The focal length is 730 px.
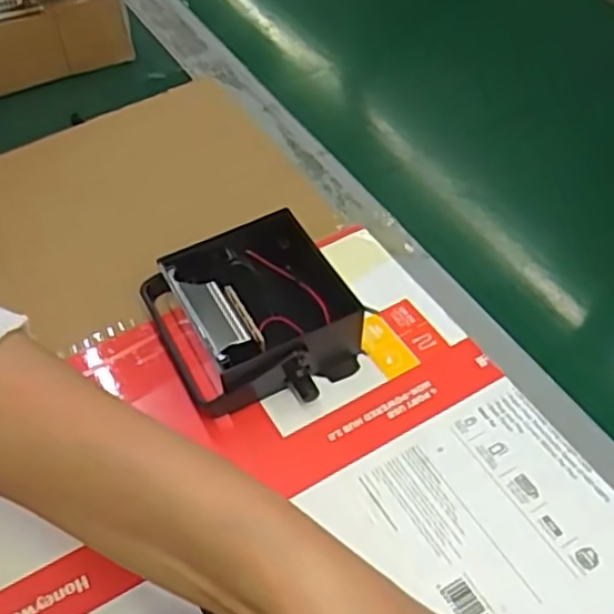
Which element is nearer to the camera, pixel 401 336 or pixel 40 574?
pixel 40 574

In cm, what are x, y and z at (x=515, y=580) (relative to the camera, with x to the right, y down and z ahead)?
(9.1, 12.0, 32.3)

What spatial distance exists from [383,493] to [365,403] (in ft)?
0.164

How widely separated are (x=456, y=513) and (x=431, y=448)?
0.114 ft

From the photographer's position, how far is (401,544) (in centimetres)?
33.6

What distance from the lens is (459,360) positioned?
15.60 inches

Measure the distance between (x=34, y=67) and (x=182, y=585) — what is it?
0.444m

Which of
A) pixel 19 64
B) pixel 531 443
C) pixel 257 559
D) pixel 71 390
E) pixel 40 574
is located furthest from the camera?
pixel 19 64

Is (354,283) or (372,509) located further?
(354,283)

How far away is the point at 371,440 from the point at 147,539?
0.150m

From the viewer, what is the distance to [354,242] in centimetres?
45.8

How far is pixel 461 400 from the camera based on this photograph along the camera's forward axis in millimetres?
379

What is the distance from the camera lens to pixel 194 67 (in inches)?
22.83

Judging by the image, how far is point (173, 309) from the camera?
1.387 ft

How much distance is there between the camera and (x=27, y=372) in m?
0.258

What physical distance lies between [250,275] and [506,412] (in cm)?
15.4

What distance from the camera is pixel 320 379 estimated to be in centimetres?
38.8

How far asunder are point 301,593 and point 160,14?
1.792 feet

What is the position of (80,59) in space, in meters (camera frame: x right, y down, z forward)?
(-0.177, -0.193, 0.563)

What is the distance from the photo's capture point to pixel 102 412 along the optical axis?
25.4 centimetres

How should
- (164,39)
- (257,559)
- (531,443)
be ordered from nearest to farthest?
(257,559), (531,443), (164,39)

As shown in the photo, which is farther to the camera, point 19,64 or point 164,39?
point 164,39

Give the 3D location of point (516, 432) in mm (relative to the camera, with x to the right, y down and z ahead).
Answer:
(104, 62, 369)
